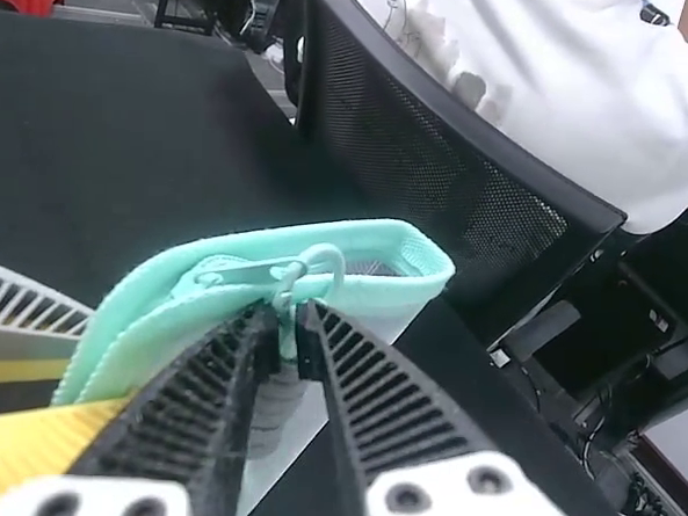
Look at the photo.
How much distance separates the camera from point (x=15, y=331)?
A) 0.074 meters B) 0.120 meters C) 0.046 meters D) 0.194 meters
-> B
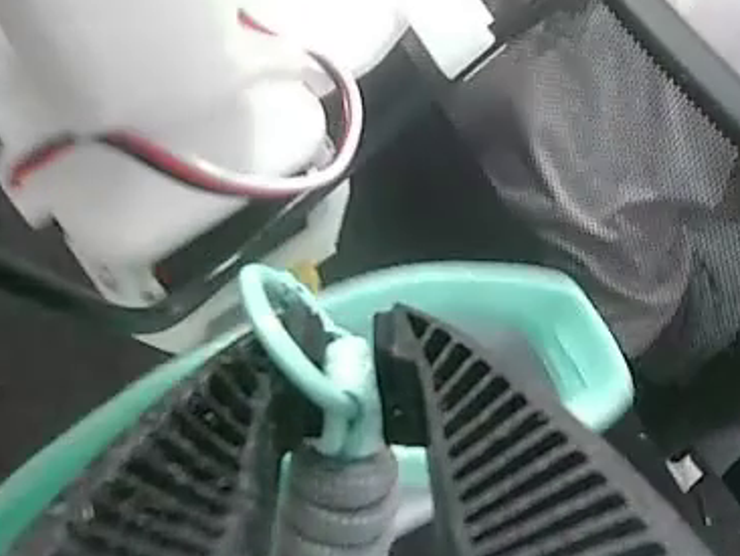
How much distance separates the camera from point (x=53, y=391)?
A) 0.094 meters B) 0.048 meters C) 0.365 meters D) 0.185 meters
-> C
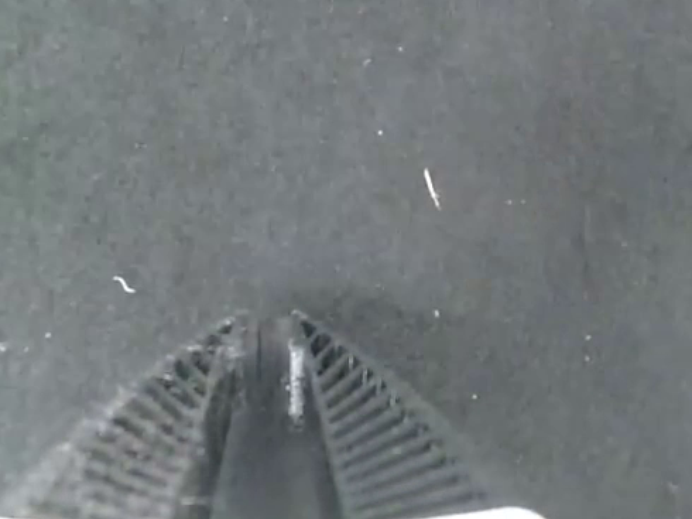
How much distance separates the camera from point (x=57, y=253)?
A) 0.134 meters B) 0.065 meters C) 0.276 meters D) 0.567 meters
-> A
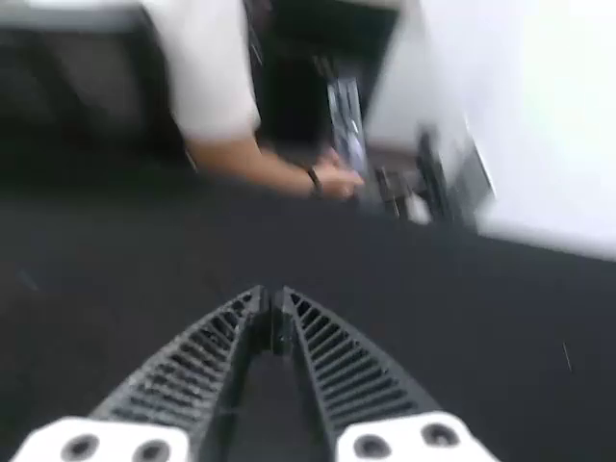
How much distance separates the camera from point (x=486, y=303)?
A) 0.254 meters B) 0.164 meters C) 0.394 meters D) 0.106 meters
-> C
